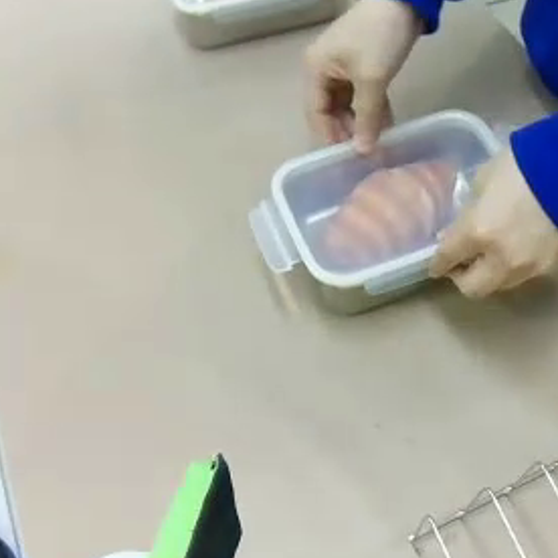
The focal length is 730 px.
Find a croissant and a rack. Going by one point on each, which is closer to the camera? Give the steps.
Croissant: pixel (395, 209), depth ≈ 59.1 cm
Rack: pixel (522, 542), depth ≈ 46.5 cm
Compare the depths: 46.5 < 59.1
Closer: rack
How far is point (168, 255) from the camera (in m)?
0.61
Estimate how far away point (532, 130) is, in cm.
49.5
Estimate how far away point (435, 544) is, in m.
0.47
